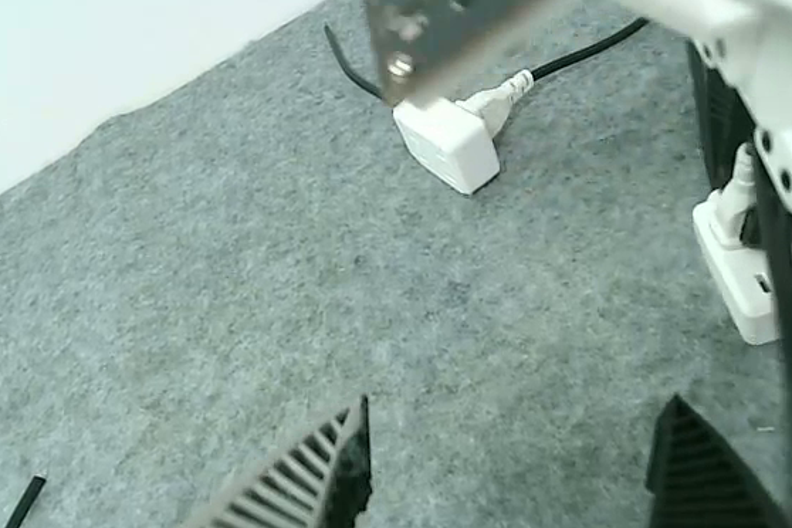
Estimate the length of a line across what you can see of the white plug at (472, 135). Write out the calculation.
Real size ≈ 3.5 cm
Edge pixels: (464, 101), (485, 183)
Size in the image = sqrt((485 - 464)^2 + (183 - 101)^2) = 85 px
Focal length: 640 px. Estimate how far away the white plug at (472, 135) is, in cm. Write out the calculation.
Depth = focal length * real size / size in the image = 640 * 3.5 / 85 = 26.4 cm
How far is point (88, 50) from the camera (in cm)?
38.4
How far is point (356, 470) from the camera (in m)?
0.11
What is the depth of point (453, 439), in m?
0.22
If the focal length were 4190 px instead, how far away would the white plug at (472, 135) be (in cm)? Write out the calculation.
Depth = focal length * real size / size in the image = 4190 * 3.5 / 85 = 172.5 cm
